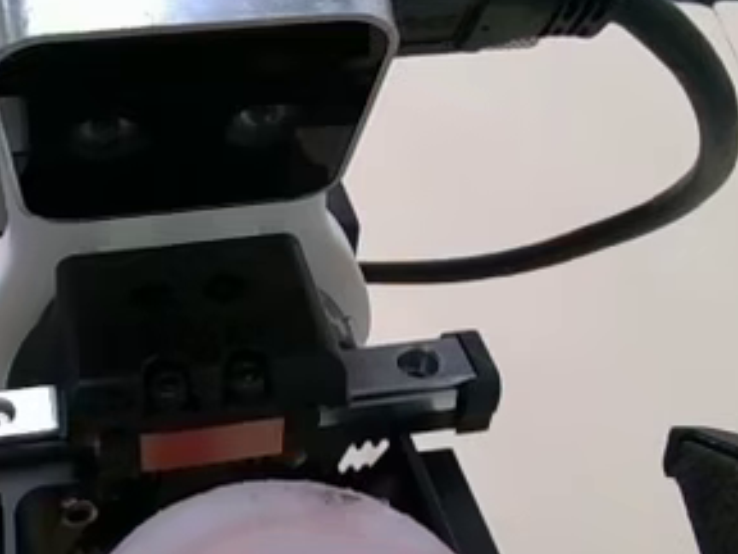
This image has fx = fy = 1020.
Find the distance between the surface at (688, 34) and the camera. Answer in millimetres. about 135 millimetres
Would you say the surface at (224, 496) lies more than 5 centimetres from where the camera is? yes
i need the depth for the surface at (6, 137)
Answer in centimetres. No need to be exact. about 10 centimetres
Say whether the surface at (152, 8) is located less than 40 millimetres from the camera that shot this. no
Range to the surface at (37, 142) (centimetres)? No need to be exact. about 11 centimetres
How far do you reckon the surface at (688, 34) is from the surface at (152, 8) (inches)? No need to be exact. about 3 inches
